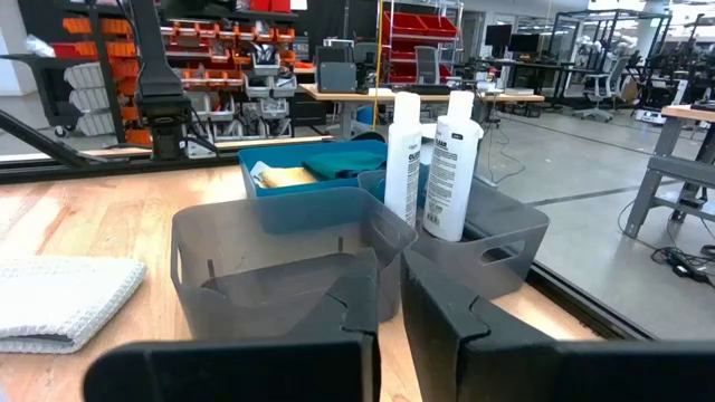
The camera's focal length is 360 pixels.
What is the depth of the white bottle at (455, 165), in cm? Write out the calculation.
Physical size ≈ 5.0 cm
Endpoints: (431, 162), (473, 168)
Apparent size = √((473 − 431)² + (168 − 162)²) = 42 px
Depth = focal length × physical size / apparent size = 360 × 5.0 / 42 = 42.9 cm
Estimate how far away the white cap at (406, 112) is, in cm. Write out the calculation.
Physical size ≈ 3.1 cm
Endpoints: (406, 123), (408, 93)
Apparent size = √((408 − 406)² + (123 − 93)²) = 30 px
Depth = focal length × physical size / apparent size = 360 × 3.1 / 30 = 37.2 cm
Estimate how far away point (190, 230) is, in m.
0.338
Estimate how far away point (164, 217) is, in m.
0.501
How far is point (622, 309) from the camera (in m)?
1.642
